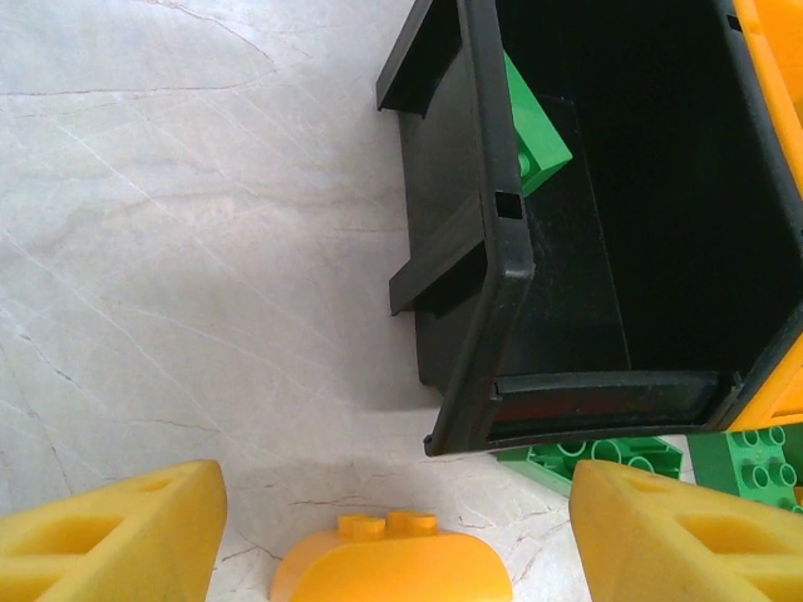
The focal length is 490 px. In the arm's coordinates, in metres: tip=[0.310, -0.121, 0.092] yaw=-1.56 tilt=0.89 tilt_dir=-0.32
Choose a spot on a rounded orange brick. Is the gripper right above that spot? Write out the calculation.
Rounded orange brick: at (392, 567)
Going straight down, the gripper lands at: (312, 492)
Error right in the image ≈ 0.015 m
Error up in the image ≈ -0.019 m
Image right, in the arm's axes = (cos(yaw), sin(yaw)) = (cos(-1.56), sin(-1.56)) = (0.011, -1.000)
Image up, in the arm's axes = (-sin(yaw), cos(yaw)) = (1.000, 0.011)
Move = error right × image right + error up × image up = 0.015 × (0.011, -1.000) + (-0.019) × (1.000, 0.011) = (-0.019, -0.015) m
New position = tip + move = (0.310, -0.121) + (-0.019, -0.015) = (0.291, -0.136) m
Distance to move = √((-0.019)² + (-0.015)²) = 0.024 m
Lined up (within 0.02 m)? 0.024 ≥ 0.02, so no
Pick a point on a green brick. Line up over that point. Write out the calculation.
Green brick: at (536, 141)
Going straight down, the gripper lands at: (312, 492)
Error right in the image ≈ 0.071 m
Error up in the image ≈ 0.127 m
Image right, in the arm's axes = (cos(yaw), sin(yaw)) = (cos(-1.56), sin(-1.56)) = (0.011, -1.000)
Image up, in the arm's axes = (-sin(yaw), cos(yaw)) = (1.000, 0.011)
Move = error right × image right + error up × image up = 0.071 × (0.011, -1.000) + 0.127 × (1.000, 0.011) = (0.128, -0.070) m
New position = tip + move = (0.310, -0.121) + (0.128, -0.070) = (0.438, -0.191) m
Distance to move = √(0.128² + (-0.070)²) = 0.146 m
Lined up already (within 0.02 m)? 0.146 ≥ 0.02, so no
